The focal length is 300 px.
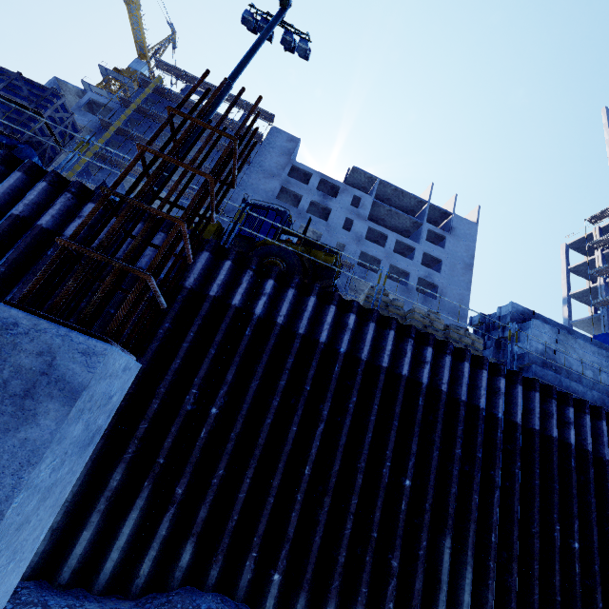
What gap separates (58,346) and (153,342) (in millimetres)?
4587

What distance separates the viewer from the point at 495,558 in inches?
231

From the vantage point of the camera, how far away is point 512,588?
5758 mm

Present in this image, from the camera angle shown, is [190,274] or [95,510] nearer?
[95,510]

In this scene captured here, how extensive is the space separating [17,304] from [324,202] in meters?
39.4

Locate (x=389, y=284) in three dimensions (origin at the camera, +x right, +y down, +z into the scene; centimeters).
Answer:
(1023, -234, 3659)

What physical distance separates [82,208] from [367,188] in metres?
43.4

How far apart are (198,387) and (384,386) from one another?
3843mm

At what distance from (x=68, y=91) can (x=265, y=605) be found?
169 ft

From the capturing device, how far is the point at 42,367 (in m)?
1.39

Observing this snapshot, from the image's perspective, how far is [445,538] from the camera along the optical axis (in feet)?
19.0

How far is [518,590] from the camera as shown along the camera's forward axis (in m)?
5.91

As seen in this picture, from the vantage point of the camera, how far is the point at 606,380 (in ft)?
29.7

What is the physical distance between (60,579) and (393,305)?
8.29 metres

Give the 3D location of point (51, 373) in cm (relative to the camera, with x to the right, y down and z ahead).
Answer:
(-116, 32, 139)

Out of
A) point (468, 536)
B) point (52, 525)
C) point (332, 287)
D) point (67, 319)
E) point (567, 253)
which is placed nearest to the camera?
point (67, 319)

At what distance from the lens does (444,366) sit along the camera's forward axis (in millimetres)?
7055

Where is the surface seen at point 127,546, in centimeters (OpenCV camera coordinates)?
(-270, 371, 466)

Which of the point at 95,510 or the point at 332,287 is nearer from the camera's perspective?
the point at 95,510

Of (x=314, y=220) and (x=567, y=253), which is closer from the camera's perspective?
(x=314, y=220)

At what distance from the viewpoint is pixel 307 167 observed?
3975 centimetres

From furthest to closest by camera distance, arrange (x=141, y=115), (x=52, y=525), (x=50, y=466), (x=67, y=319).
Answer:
(x=141, y=115)
(x=52, y=525)
(x=67, y=319)
(x=50, y=466)

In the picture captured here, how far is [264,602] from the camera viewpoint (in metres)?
4.81
